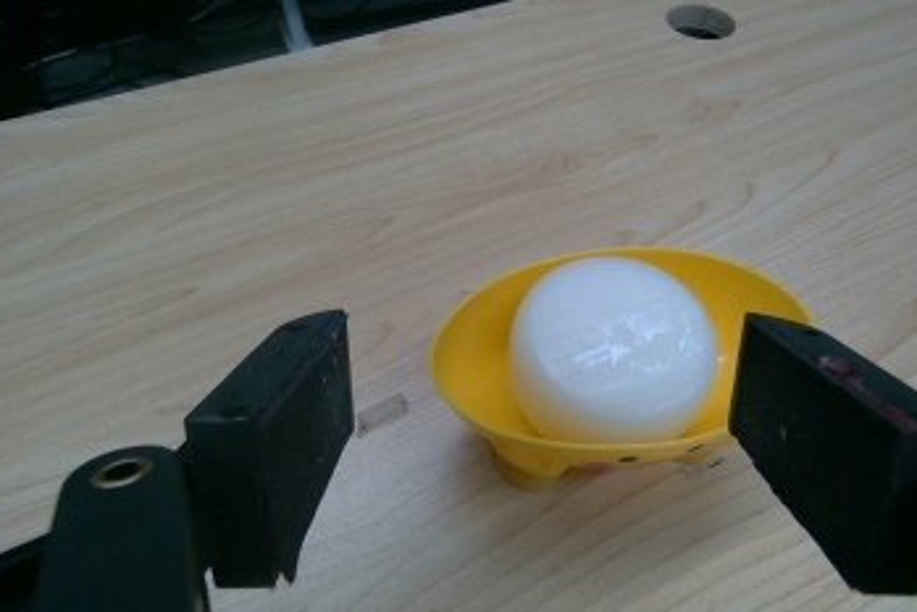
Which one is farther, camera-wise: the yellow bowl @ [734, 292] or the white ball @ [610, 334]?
The yellow bowl.
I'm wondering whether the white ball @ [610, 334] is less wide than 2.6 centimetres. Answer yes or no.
No.
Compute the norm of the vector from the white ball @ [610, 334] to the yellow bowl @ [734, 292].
6.1 centimetres.
